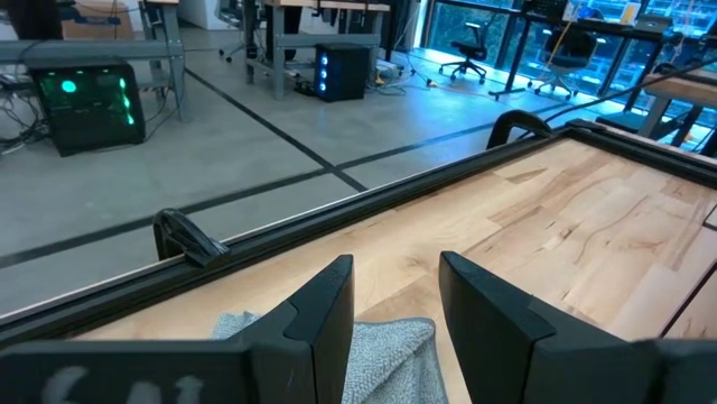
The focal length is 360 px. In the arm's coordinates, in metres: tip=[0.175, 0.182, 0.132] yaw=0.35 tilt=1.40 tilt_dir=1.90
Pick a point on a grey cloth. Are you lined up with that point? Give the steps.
Grey cloth: at (370, 341)
Spot straight below the gripper: below the picture
Error right in the picture ≈ 0.011 m
Error up in the picture ≈ 0.077 m
Picture right, in the arm's axes = (cos(yaw), sin(yaw)) = (cos(0.35), sin(0.35)) = (0.939, 0.343)
Picture up, in the arm's axes = (-sin(yaw), cos(yaw)) = (-0.343, 0.939)
Move = error right × picture right + error up × picture up = 0.011 × (0.939, 0.343) + 0.077 × (-0.343, 0.939) = (-0.016, 0.076) m
Target = tip + move = (0.175, 0.182) + (-0.016, 0.076) = (0.159, 0.258) m
Distance to move = √((-0.016)² + 0.076²) = 0.078 m
Lined up (within 0.02 m)? 0.078 ≥ 0.02, so no
